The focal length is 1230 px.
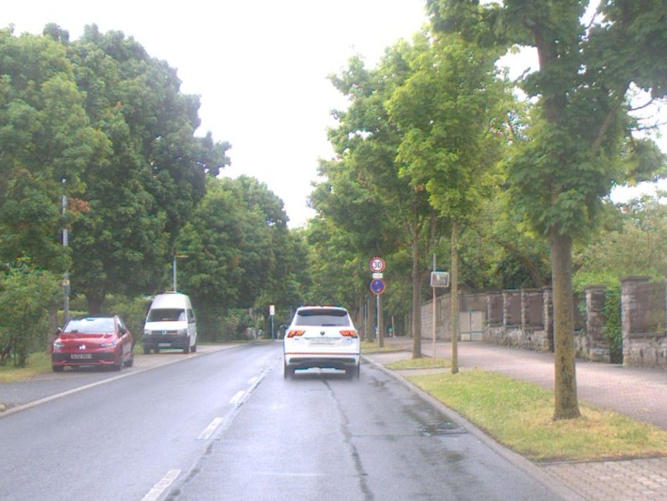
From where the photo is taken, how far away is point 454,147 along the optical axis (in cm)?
2648

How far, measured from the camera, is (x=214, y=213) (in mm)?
79753

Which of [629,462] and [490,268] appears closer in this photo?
[629,462]

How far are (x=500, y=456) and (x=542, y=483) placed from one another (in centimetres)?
218

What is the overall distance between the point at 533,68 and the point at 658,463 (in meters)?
5.29

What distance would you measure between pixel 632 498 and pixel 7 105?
2763cm

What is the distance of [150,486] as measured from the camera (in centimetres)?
1029

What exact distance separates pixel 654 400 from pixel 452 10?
5928 millimetres

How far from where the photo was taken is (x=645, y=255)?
111ft

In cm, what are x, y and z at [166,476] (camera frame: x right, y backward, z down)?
(-149, -1093, 191)

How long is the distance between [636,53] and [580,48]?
1341mm

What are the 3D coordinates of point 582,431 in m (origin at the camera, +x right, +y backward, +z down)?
(2.69, -13.18, 1.85)

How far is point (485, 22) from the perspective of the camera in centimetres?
1583

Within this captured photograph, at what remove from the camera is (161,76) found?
179 ft

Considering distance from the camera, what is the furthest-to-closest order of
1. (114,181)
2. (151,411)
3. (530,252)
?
1. (530,252)
2. (114,181)
3. (151,411)

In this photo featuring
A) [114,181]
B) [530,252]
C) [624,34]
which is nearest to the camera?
[624,34]

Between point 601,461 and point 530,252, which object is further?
point 530,252

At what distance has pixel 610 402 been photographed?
1648 cm

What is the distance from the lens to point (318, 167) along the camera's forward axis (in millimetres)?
64488

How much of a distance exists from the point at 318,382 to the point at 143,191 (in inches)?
865

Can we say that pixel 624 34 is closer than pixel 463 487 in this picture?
No

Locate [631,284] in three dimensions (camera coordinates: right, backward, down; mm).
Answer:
(7077, -29123, 763)

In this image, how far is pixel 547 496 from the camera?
9.69 m
